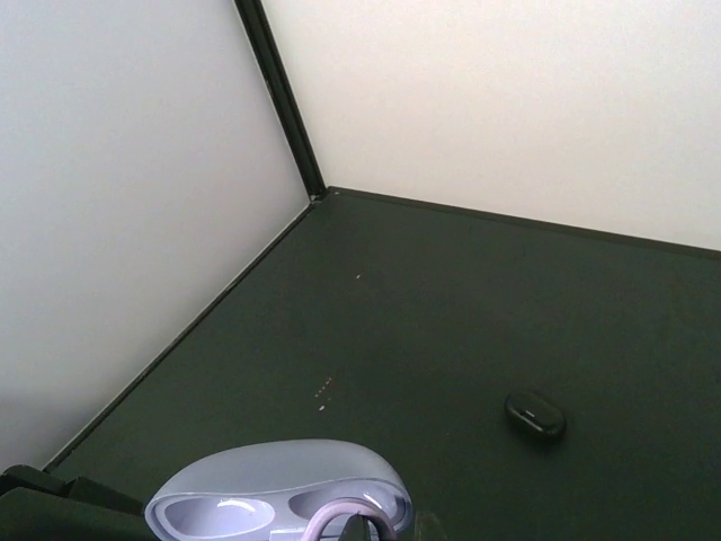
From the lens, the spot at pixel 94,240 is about 0.668 meters away.
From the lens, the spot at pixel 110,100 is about 0.648 meters away.
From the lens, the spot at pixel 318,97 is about 0.840 meters away.
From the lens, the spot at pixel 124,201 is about 0.690 meters away.
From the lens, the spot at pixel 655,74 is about 0.527 meters away.
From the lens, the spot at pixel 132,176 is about 0.693 meters away.
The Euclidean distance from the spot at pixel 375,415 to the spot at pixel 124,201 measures 0.453 meters.
